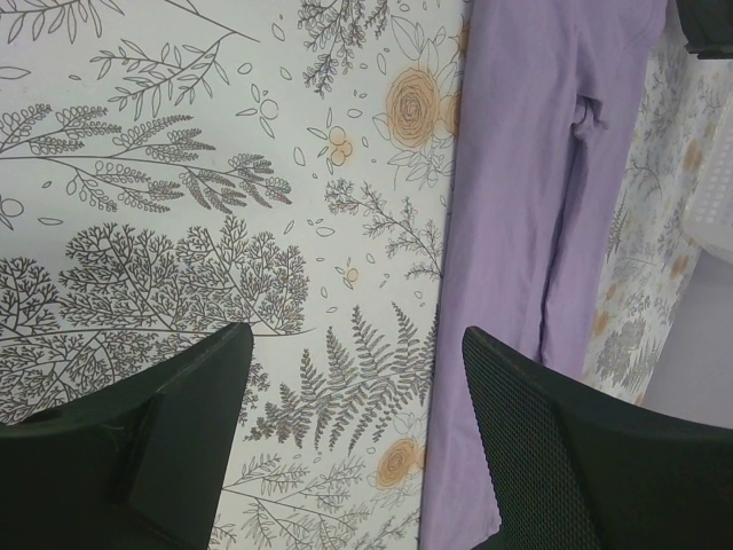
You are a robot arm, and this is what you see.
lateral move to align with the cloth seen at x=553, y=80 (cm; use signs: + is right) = 12.4
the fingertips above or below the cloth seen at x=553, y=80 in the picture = below
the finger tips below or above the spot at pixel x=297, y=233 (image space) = below
